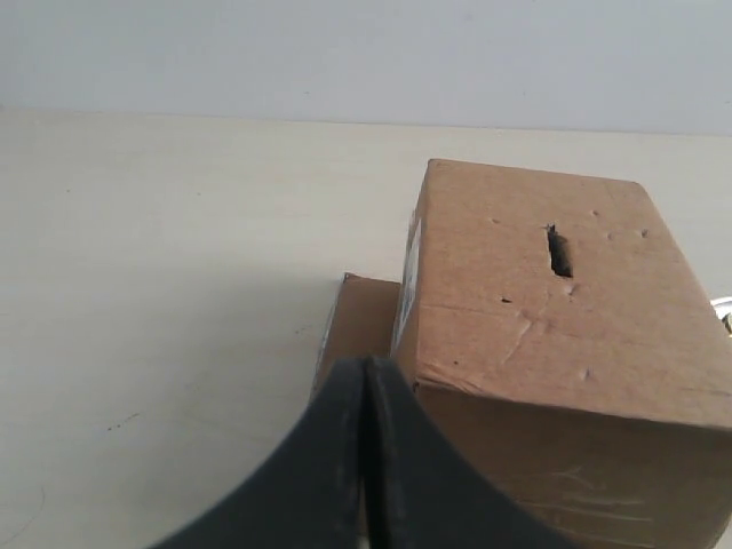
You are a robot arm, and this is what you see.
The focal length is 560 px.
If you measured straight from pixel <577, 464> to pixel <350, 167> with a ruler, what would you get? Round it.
Straight line: 16 in.
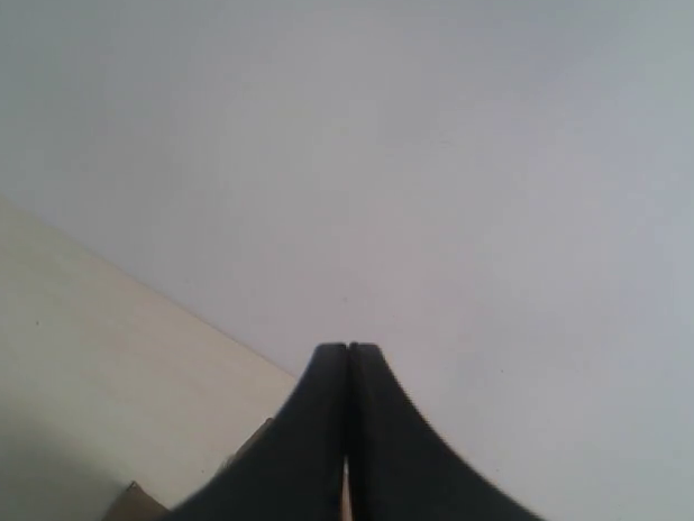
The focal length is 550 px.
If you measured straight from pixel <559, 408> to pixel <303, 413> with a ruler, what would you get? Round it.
Straight line: 30 in.
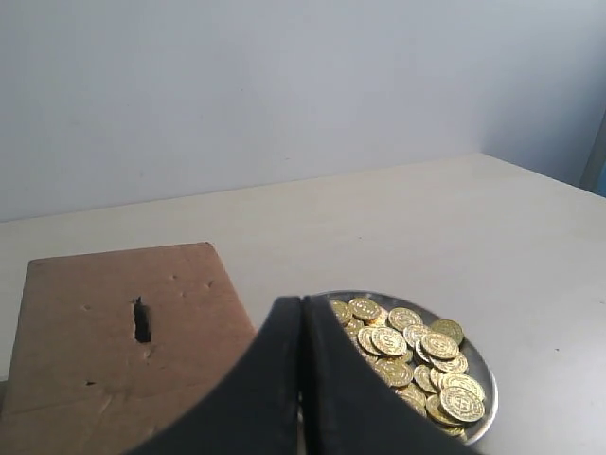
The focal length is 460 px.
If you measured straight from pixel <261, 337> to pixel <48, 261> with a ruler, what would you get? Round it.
Straight line: 12 in.
